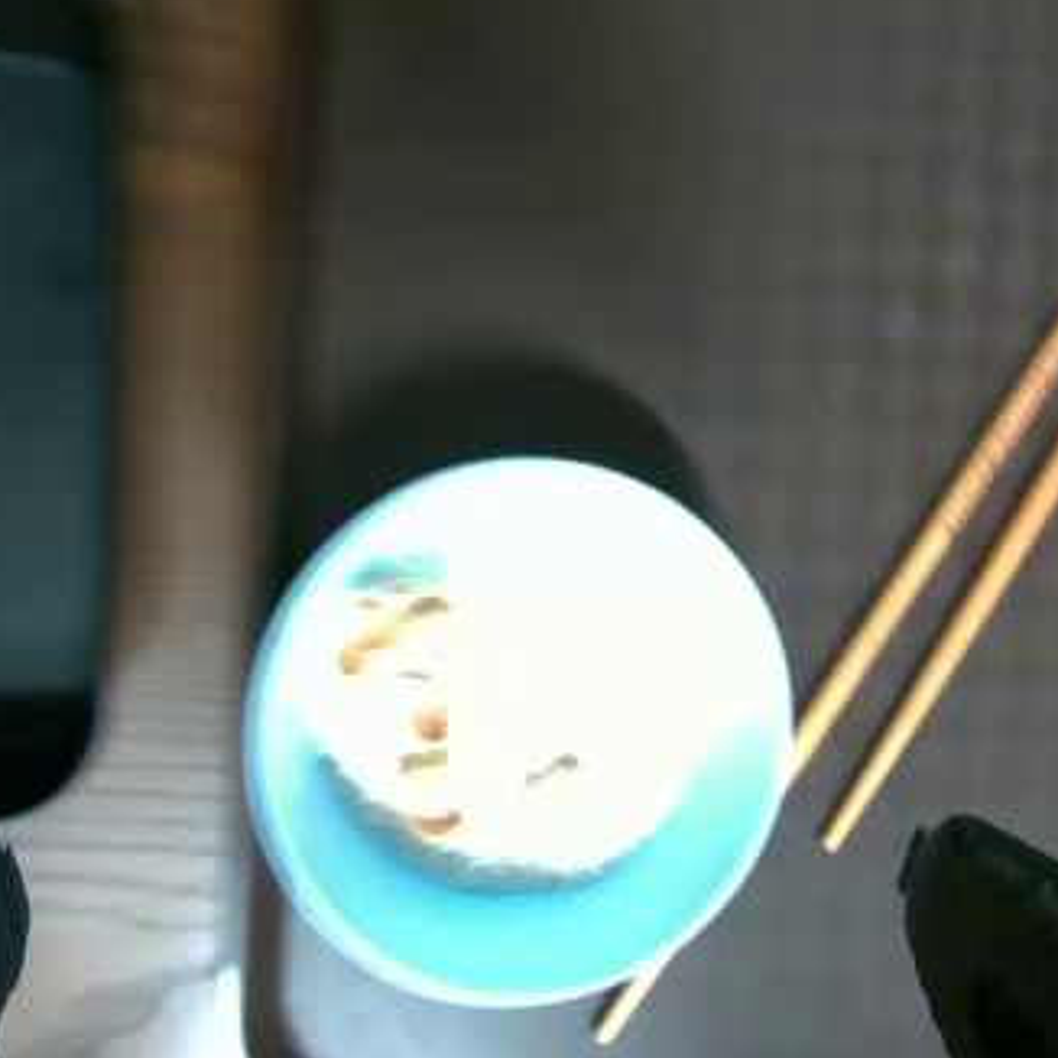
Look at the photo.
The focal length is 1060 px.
Judging by the image, how wide do you think the small light-blue bowl is in centimeters?

~12.3 cm

Identify whichever of the small light-blue bowl and the black tray at column 731, row 167 lies farther from the camera.

the black tray

Give an estimate of the distance between the small light-blue bowl at column 472, row 946 and the black tray at column 731, row 167. Measure in centimeters.

~21.2 cm

